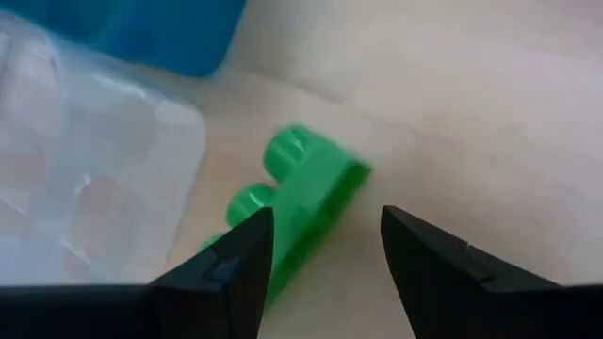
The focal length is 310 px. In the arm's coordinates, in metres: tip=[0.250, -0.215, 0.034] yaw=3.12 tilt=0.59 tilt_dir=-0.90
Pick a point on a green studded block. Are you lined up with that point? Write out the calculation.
Green studded block: at (301, 203)
Going straight down, the gripper lands at: (354, 215)
Error right in the picture ≈ -0.014 m
Error up in the picture ≈ 0.007 m
Picture right, in the arm's axes = (cos(yaw), sin(yaw)) = (cos(3.12), sin(3.12)) = (-1.000, 0.022)
Picture up, in the arm's axes = (-sin(yaw), cos(yaw)) = (-0.022, -1.000)
Move = error right · picture right + error up · picture up = -0.014 · (-1.000, 0.022) + 0.007 · (-0.022, -1.000) = (0.014, -0.007) m
Target = tip + move = (0.250, -0.215) + (0.014, -0.007) = (0.264, -0.222) m
Distance to move = √(0.014² + (-0.007)²) = 0.016 m
Lined up (within 0.02 m)? 0.016 < 0.02, so yes
